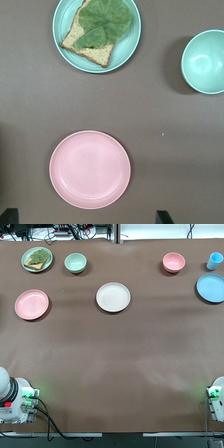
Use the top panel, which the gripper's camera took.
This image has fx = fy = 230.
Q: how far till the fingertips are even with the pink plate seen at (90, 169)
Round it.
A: 16 inches
